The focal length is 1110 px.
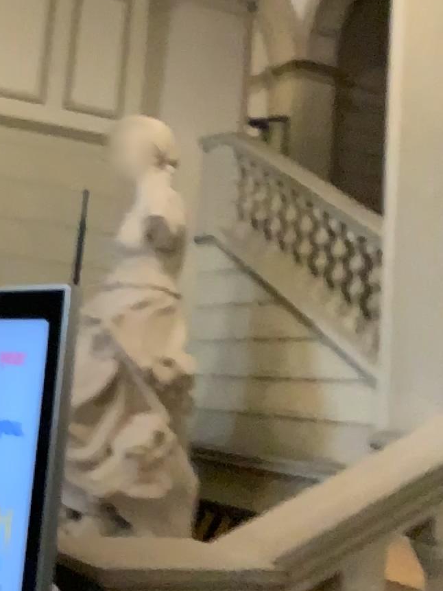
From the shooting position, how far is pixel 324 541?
8.67 feet

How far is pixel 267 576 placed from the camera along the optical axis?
254 cm

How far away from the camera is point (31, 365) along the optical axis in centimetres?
221

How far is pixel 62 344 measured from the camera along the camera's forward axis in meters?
2.18

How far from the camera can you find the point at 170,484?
8.96ft

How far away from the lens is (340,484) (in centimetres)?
271
